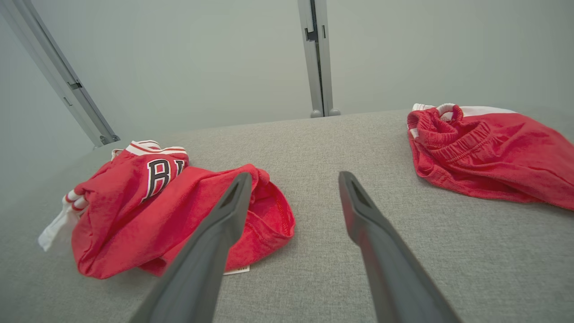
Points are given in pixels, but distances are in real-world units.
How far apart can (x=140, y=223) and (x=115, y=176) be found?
0.063 metres

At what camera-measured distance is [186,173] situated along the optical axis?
0.235 meters

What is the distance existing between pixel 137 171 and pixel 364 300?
0.258 meters

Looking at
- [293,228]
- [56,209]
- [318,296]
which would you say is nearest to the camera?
[318,296]

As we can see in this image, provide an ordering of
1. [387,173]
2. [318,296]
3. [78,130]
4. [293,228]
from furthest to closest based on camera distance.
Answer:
[78,130] > [387,173] > [293,228] > [318,296]

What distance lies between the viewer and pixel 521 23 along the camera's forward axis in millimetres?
556

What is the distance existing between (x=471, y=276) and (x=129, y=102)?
116.1 cm

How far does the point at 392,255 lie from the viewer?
0.068 meters

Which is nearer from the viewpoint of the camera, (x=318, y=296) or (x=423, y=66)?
(x=318, y=296)

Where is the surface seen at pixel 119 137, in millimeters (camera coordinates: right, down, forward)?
(-807, -110, 1049)

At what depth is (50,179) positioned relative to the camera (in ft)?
1.546

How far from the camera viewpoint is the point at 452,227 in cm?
19.8

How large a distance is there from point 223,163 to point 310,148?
0.139 m

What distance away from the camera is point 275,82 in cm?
77.4

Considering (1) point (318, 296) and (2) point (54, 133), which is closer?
(1) point (318, 296)

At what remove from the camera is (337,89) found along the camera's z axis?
0.751m

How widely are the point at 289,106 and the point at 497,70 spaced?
642 millimetres

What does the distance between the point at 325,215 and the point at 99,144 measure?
1130 mm

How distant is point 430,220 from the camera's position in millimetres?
207

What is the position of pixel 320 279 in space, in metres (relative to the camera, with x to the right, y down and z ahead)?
(0.028, 0.100, 0.185)

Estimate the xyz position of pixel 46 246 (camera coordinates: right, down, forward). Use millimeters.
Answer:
(-227, 82, 197)

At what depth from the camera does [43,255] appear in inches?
10.60

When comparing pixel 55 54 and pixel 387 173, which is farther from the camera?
pixel 55 54
